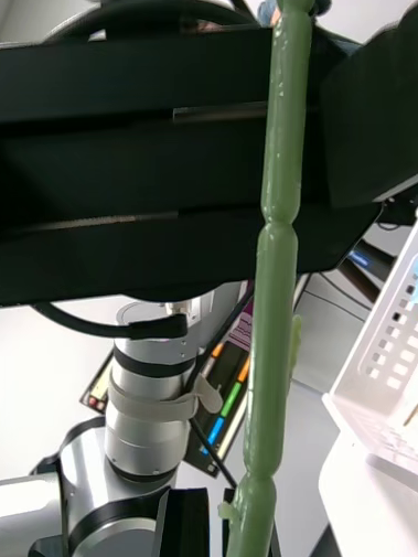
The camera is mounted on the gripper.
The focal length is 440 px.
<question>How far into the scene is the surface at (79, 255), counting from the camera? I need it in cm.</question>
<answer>Approximately 10.9 centimeters.</answer>
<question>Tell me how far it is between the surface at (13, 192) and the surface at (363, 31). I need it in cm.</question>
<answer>Straight line: 255.7 centimeters.</answer>
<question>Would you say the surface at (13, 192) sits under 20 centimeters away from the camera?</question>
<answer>Yes</answer>
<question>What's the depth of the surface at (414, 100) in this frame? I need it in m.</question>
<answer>About 0.079 meters.</answer>
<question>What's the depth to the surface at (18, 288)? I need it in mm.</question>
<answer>Its depth is about 109 millimeters.</answer>
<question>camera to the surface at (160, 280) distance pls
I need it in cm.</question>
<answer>The depth is 11.4 centimeters.</answer>
